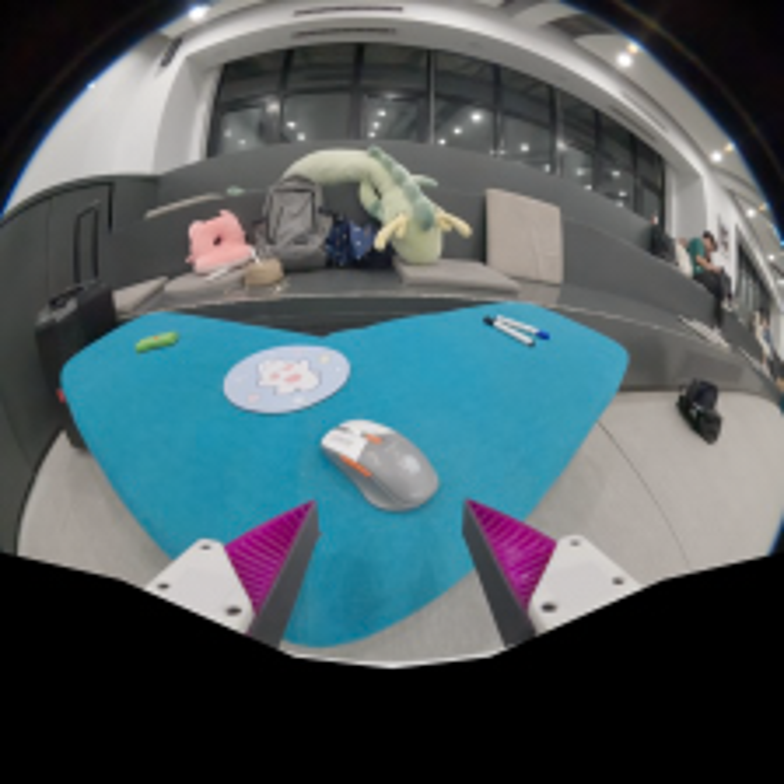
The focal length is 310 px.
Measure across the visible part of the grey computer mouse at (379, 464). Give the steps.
Physical size ~ 5.9 cm
Edges: (358, 484), (405, 442)
Size in the image = sqrt((405 - 358)**2 + (484 - 442)**2) = 63 px
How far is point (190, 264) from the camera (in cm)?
118.6
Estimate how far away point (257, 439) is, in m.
0.33
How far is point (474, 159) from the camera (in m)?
1.54
